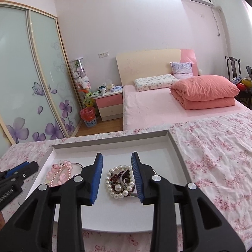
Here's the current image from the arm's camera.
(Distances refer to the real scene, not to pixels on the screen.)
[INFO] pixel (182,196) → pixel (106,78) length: 2.1 meters.
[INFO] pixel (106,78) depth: 2.0 meters.
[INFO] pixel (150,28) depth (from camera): 1.5 meters.
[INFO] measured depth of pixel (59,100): 1.5 meters.
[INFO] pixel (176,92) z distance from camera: 1.3 meters.
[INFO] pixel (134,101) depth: 1.4 meters.
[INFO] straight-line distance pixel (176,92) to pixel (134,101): 0.5 meters.
